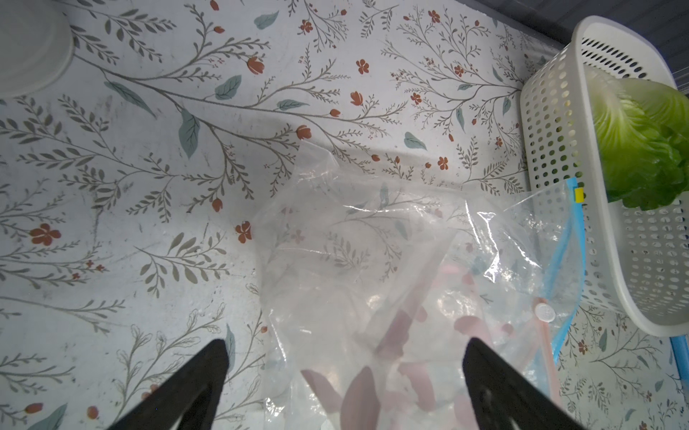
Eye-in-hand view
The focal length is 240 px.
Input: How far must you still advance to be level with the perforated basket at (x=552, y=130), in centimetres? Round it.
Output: Roughly 25 centimetres
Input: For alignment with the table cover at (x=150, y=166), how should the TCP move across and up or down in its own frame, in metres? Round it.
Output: 0.15 metres to the left, then 0.03 metres up
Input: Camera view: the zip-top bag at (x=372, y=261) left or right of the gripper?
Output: Right
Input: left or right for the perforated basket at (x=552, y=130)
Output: Right
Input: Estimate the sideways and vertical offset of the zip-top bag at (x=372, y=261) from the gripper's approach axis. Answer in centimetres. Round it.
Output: 3 centimetres to the right, then 6 centimetres down
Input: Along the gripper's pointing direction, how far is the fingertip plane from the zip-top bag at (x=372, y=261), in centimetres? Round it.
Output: Roughly 14 centimetres
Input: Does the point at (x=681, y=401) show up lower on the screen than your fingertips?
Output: Yes
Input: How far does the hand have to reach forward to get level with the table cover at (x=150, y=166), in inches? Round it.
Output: Roughly 5 inches
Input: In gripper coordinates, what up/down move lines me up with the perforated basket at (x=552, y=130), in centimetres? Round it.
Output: 4 centimetres up
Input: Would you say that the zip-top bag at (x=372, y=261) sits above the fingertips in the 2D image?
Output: Yes
